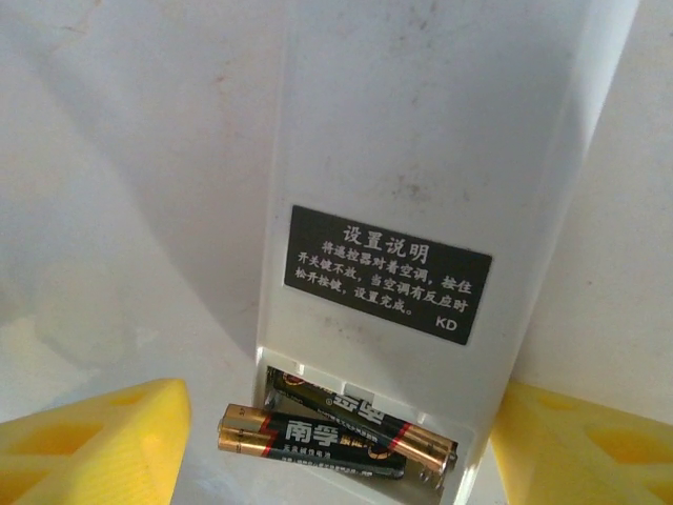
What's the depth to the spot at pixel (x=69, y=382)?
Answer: Approximately 16.4 cm.
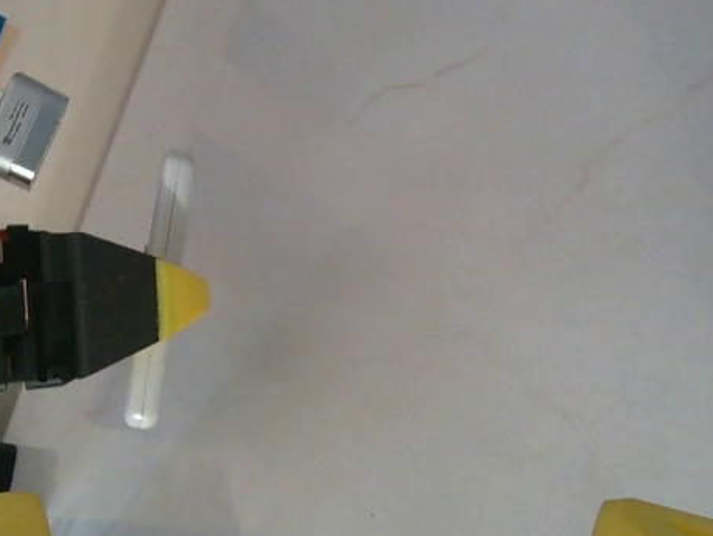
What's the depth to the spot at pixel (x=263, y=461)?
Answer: Approximately 33.5 cm.
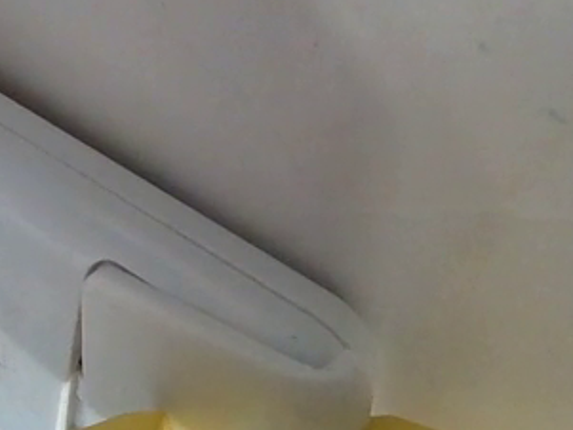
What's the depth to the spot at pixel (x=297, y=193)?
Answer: Approximately 8.8 cm.
